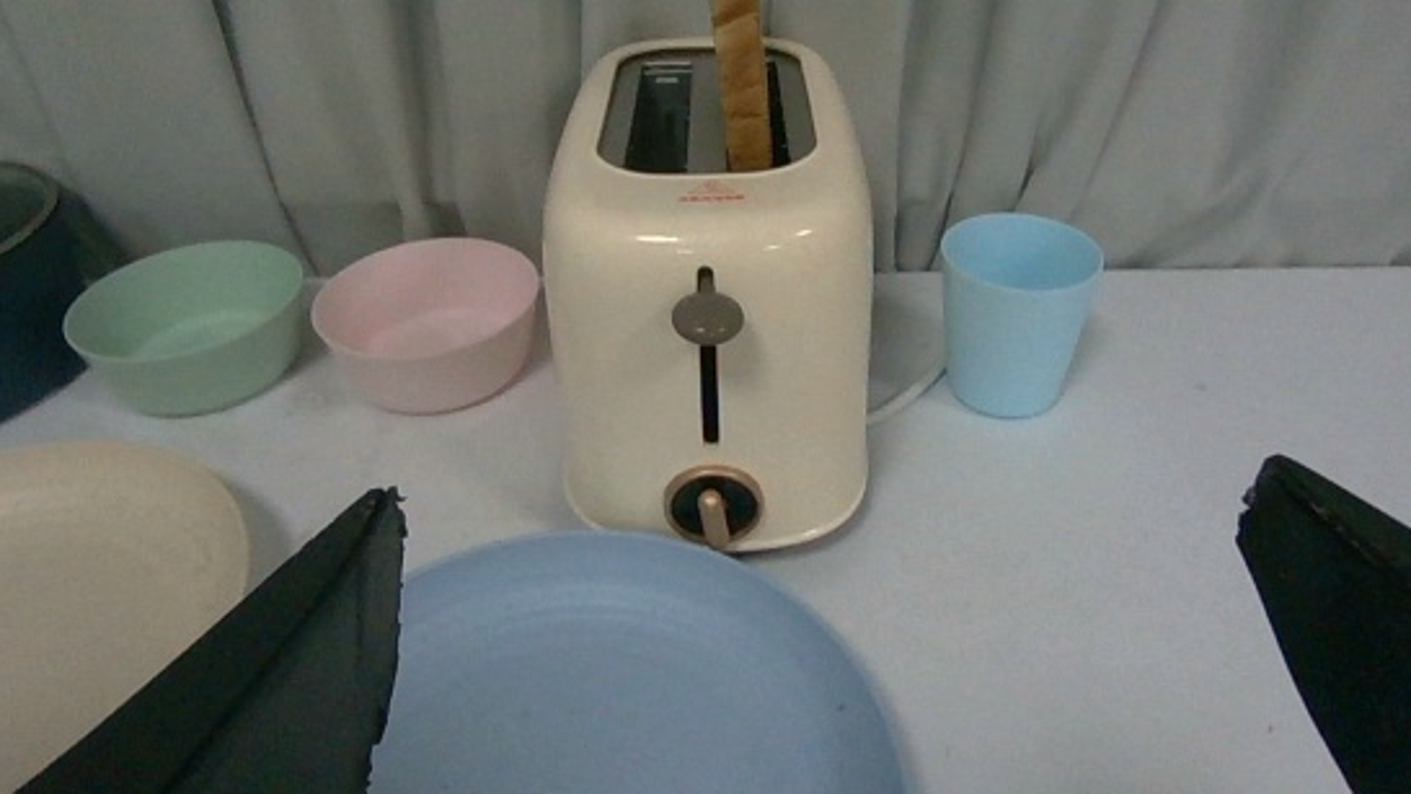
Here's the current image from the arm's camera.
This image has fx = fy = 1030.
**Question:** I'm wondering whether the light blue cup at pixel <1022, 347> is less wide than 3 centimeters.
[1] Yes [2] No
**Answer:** 2

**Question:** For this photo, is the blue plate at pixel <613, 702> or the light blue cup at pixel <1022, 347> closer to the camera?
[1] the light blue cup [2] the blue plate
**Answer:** 2

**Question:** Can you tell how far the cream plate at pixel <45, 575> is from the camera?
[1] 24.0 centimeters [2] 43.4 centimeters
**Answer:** 2

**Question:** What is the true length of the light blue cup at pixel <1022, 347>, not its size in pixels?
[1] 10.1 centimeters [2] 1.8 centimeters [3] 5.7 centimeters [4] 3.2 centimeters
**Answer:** 1

